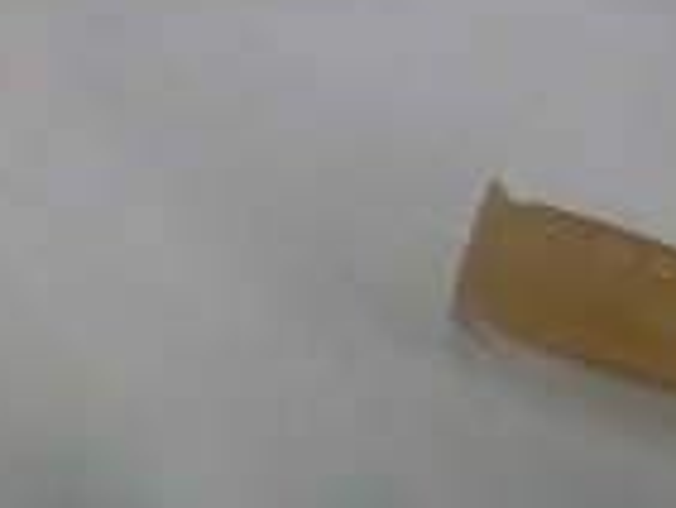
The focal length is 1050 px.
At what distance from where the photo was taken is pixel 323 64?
0.188m

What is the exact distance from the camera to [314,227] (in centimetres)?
16.8

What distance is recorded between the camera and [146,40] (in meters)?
0.193

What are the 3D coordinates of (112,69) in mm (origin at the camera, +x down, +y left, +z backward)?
(-34, 42, -189)

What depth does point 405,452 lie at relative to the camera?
5.78 inches

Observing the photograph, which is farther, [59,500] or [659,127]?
[659,127]

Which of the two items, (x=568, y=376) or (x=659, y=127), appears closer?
(x=568, y=376)

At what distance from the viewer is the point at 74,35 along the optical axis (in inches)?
7.65

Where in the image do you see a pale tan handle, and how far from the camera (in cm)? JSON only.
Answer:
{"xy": [596, 285], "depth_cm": 14.9}

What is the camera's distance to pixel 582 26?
0.193 m

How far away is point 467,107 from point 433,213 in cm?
2.3

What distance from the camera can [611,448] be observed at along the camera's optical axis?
0.147 m

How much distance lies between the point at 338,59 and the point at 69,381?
76 mm

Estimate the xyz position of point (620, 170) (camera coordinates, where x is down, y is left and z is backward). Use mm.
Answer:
(-14, -43, -174)

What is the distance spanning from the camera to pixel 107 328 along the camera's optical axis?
15.7cm

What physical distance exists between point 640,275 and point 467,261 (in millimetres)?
23

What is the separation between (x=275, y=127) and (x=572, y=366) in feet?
0.202
